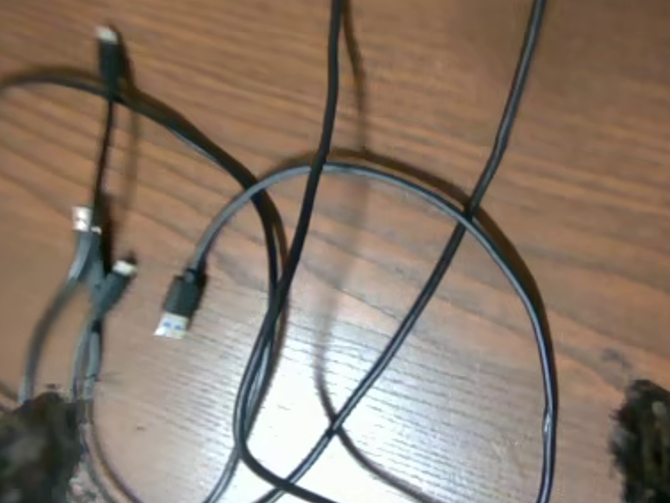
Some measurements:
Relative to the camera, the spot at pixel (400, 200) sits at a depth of 253 mm.
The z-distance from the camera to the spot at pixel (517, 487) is 257 mm.
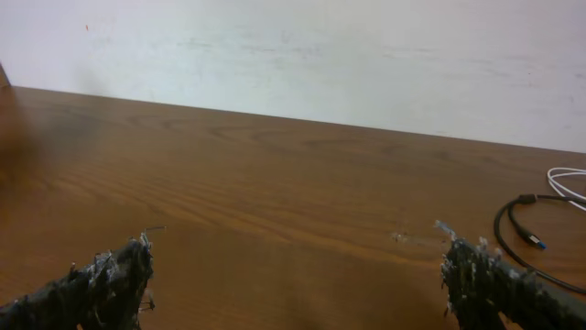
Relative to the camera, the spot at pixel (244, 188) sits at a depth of 424 mm.
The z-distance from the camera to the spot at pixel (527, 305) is 62 mm.
